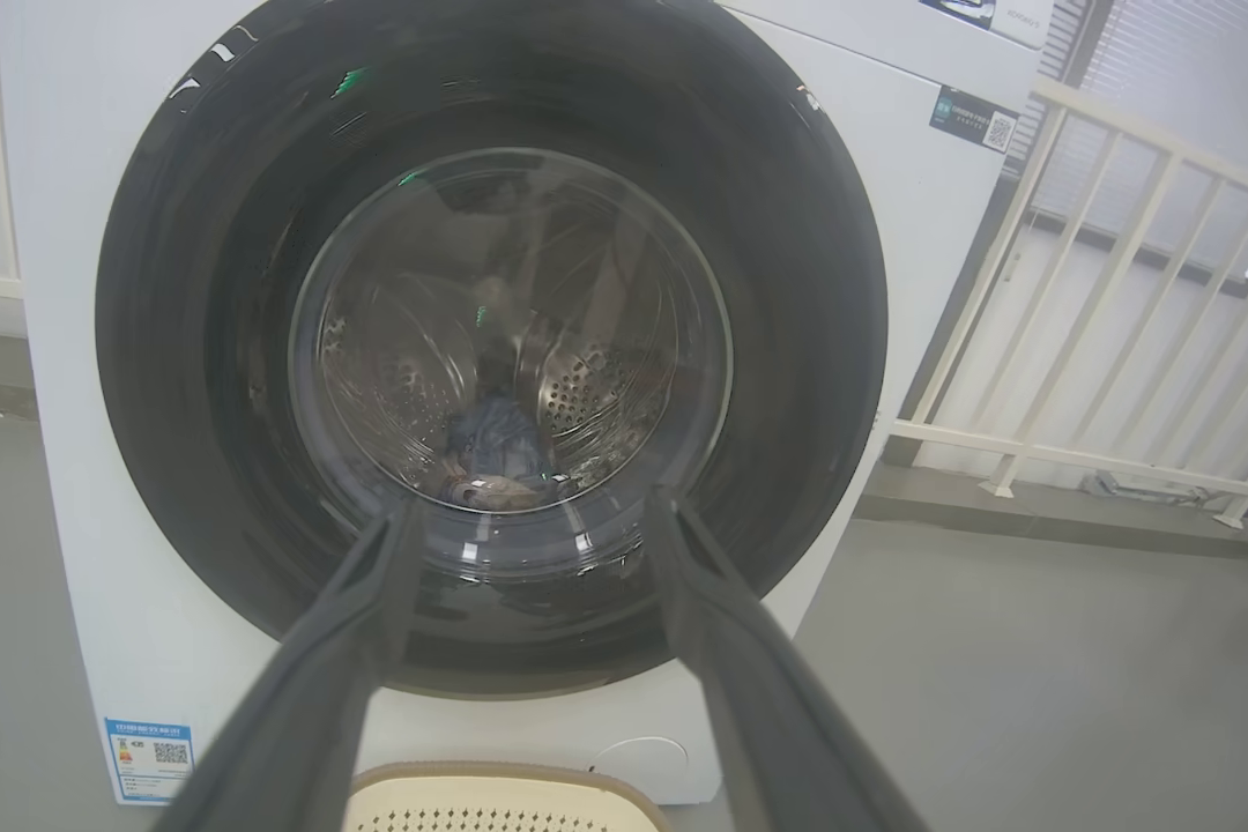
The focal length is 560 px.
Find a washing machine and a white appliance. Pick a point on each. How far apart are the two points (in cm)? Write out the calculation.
Washing machine: pixel (491, 258), depth ≈ 36.0 cm
White appliance: pixel (96, 56), depth ≈ 26.8 cm
Gap in the image plane ≈ 20.7 cm
Depth gap = 36.0 - 26.8 = 9.2 cm
Straight-line distance = √(gap in the image plane² + depth gap²) = √(20.7² + 9.2²) = 22.7 cm
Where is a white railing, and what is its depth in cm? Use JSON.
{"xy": [1083, 108], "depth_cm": 111.8}
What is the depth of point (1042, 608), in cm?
118.6
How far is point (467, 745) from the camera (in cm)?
51.2
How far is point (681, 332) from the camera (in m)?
0.389
